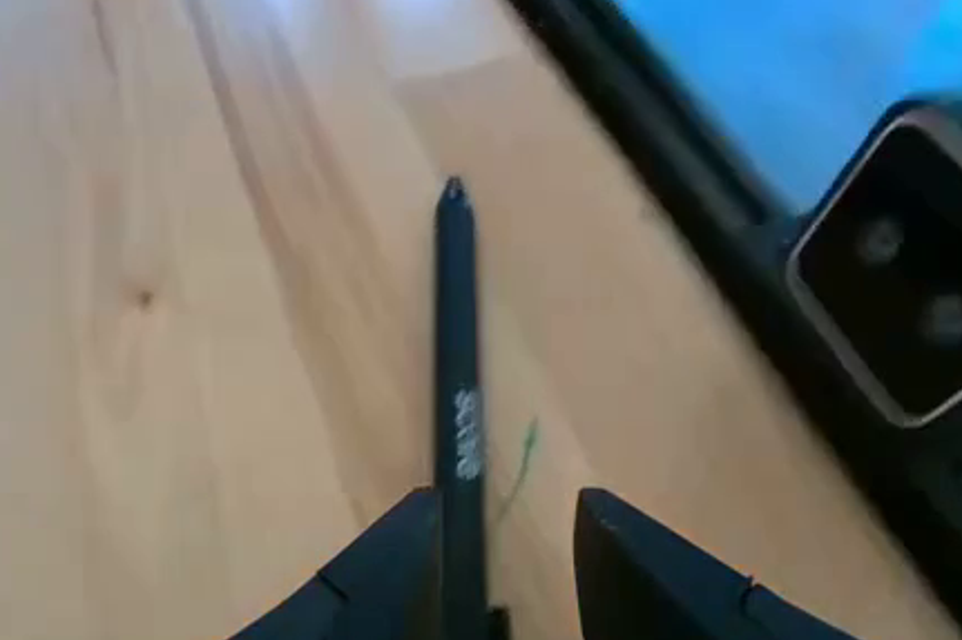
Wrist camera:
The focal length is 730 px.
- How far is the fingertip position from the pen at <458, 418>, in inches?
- Looks like 1.5 in.
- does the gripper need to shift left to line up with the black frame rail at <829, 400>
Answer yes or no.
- No.
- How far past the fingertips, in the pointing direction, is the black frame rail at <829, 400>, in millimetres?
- 41 mm along the approach axis.
